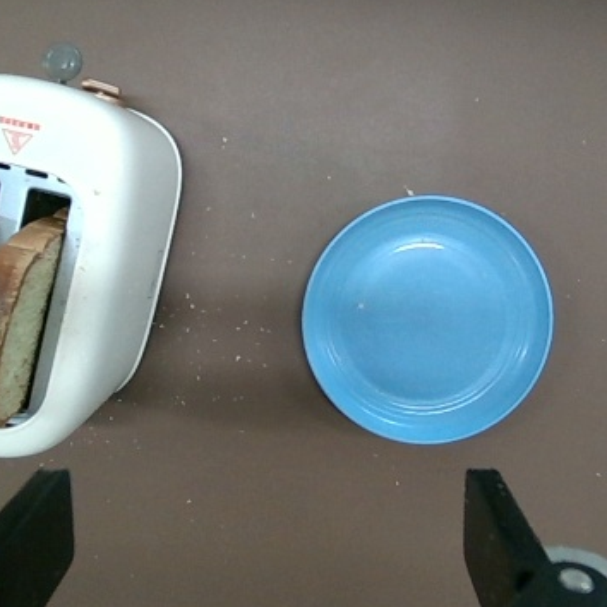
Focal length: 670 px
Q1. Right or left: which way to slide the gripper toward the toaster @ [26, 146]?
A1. Hmm, left.

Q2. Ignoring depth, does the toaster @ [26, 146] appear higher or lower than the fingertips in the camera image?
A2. The toaster @ [26, 146] is higher in the camera image.

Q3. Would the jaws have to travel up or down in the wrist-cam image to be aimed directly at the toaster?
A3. Up, as the camera sees it.

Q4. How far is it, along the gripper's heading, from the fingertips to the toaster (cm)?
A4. The toaster is 21.5cm ahead.

